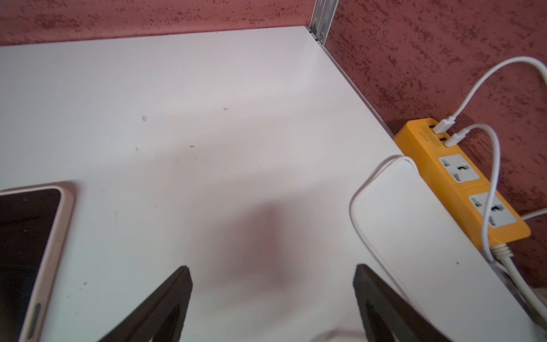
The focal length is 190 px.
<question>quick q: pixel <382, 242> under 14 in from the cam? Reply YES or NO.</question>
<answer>YES.</answer>
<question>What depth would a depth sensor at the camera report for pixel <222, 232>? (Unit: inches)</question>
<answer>7 in.</answer>
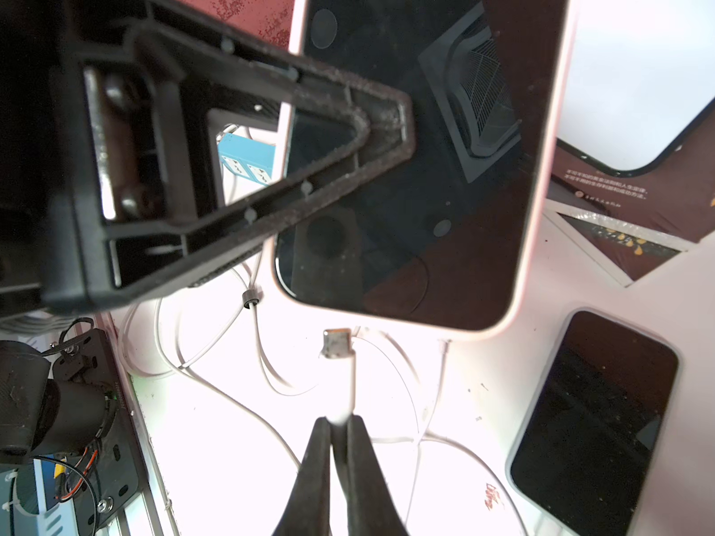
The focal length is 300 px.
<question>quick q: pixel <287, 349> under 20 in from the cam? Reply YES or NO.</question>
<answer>YES.</answer>
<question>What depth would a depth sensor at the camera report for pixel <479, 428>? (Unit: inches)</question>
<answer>10 in.</answer>
